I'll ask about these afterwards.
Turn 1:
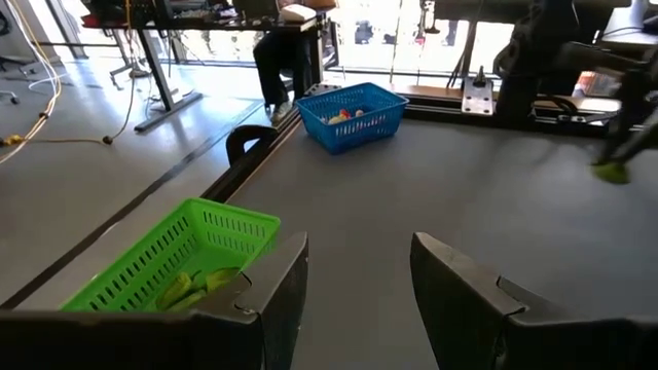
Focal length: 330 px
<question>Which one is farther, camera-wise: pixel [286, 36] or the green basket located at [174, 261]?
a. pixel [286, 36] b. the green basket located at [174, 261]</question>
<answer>a.</answer>
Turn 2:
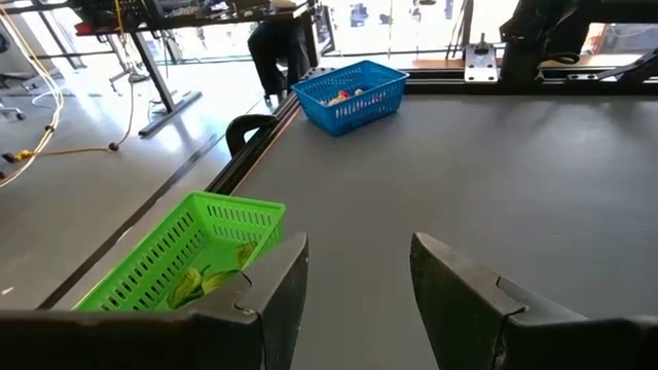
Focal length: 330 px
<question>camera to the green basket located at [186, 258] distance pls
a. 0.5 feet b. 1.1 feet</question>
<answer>b.</answer>
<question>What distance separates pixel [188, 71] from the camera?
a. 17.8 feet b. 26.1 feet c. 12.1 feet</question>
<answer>c.</answer>
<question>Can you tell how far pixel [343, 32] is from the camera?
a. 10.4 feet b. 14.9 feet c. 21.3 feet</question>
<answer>a.</answer>
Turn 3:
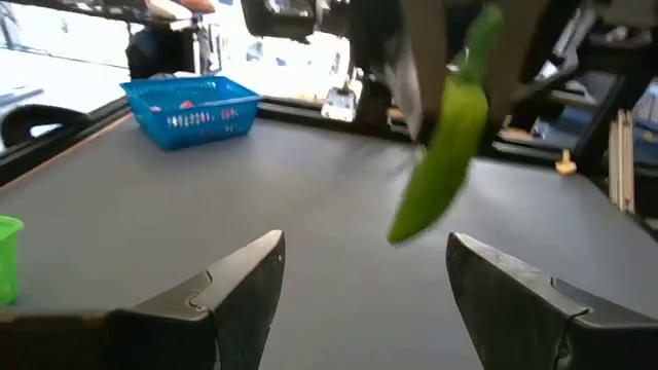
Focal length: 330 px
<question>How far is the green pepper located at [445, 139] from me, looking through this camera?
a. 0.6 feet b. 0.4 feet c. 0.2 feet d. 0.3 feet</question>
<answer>d.</answer>
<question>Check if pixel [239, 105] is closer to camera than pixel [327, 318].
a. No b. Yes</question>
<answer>a.</answer>
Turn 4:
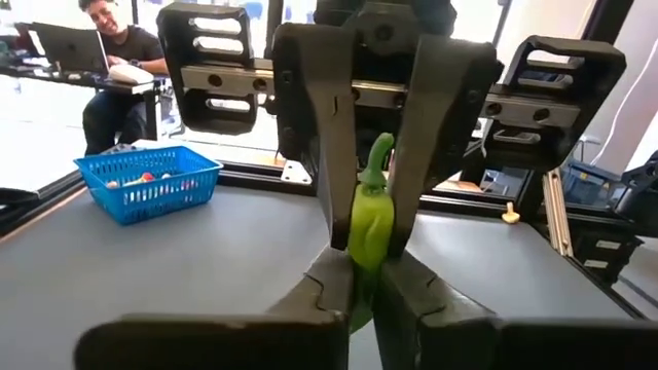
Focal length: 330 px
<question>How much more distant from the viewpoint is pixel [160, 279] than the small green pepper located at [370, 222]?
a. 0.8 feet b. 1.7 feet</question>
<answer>a.</answer>
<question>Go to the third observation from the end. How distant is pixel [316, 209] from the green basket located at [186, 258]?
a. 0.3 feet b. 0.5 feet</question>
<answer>b.</answer>
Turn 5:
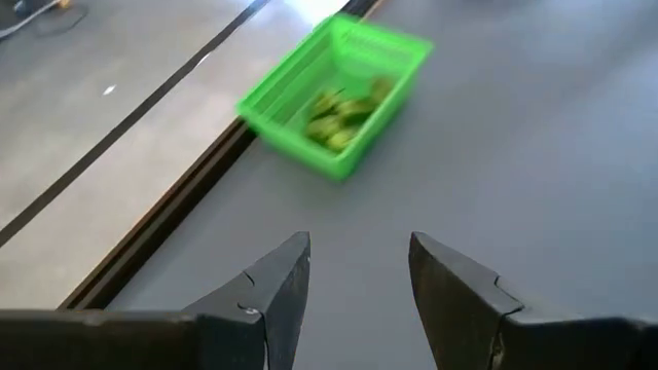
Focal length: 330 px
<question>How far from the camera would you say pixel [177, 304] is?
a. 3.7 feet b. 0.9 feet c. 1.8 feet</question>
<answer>b.</answer>
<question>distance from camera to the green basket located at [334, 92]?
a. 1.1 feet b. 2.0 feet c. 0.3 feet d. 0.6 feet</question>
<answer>a.</answer>
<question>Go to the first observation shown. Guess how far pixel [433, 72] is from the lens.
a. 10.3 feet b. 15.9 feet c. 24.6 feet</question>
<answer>a.</answer>
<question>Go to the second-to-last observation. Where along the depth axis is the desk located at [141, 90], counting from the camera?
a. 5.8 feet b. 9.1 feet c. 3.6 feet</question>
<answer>a.</answer>
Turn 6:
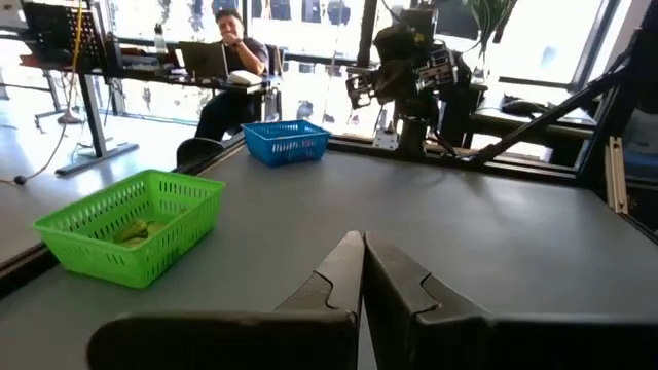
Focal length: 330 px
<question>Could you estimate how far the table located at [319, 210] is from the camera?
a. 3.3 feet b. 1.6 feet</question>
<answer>b.</answer>
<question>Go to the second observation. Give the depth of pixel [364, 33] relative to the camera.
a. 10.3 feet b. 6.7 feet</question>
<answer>a.</answer>
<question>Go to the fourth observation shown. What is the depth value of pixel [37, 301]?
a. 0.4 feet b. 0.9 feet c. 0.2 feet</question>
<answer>b.</answer>
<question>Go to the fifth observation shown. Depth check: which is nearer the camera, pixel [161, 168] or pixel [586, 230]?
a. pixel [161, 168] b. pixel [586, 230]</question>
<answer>b.</answer>
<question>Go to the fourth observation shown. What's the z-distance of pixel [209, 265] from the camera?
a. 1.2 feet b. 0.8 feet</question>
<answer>a.</answer>
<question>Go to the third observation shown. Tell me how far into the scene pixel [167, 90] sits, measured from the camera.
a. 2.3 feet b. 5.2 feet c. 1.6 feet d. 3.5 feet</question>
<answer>c.</answer>
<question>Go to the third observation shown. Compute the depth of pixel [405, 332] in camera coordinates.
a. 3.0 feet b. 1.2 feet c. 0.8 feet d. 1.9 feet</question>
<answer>c.</answer>
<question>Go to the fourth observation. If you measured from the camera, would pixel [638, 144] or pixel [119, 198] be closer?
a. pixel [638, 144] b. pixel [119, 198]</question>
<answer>b.</answer>
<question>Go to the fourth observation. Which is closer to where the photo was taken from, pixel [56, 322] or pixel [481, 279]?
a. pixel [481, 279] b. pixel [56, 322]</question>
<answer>b.</answer>
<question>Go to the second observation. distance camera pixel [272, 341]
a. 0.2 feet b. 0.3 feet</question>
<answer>a.</answer>
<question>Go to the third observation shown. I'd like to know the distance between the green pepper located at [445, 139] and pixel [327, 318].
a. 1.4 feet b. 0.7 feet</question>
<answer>b.</answer>
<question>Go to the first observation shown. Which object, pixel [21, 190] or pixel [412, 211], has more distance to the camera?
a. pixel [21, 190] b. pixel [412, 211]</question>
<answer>a.</answer>
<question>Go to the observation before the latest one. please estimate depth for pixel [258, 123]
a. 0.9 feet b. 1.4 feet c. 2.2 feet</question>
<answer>a.</answer>
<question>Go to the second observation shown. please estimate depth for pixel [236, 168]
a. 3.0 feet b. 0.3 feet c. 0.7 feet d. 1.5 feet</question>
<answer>d.</answer>
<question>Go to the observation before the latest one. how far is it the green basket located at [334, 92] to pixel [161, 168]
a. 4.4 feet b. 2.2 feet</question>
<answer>a.</answer>
